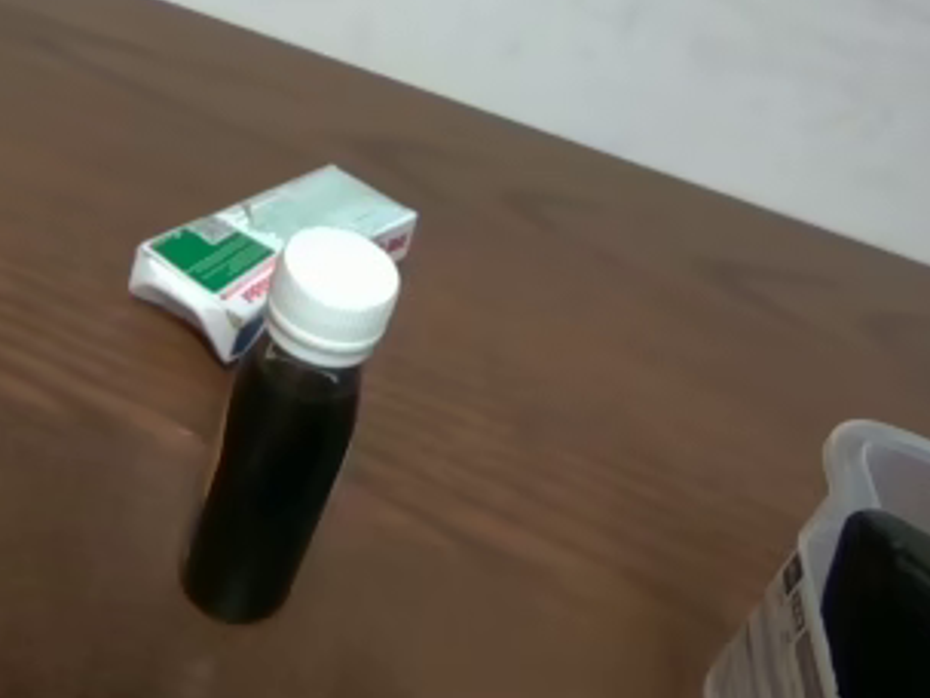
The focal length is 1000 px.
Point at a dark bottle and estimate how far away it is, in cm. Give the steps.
Location: (334, 286)
Edge pixels: (230, 407), (346, 445)
Apparent size = sqrt((346 - 230)^2 + (445 - 407)^2) = 122 px
Real size: about 3.0 cm
Depth = focal length * real size / apparent size = 1000 * 3.0 / 122 = 24.6 cm
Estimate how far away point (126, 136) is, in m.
0.48
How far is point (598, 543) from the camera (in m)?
0.34
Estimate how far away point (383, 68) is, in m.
0.62
